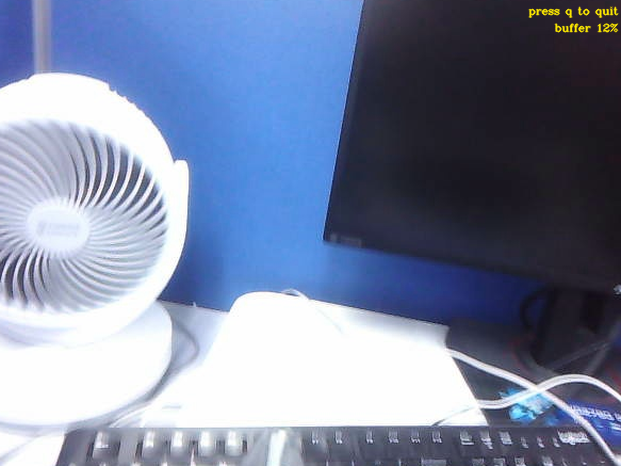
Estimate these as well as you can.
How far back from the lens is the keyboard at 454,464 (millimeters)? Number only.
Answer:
368
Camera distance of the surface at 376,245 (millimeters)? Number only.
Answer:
481
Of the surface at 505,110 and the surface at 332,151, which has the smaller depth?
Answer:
surface at 505,110
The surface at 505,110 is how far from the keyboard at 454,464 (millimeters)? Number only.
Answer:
297
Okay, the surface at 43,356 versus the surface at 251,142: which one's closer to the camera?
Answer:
surface at 43,356
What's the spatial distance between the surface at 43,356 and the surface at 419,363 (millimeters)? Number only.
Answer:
376
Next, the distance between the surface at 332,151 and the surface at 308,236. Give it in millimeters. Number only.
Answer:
111
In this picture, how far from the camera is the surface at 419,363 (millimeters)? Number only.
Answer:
538
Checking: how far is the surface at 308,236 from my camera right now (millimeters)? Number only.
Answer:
602
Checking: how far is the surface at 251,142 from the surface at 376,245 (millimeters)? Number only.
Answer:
194
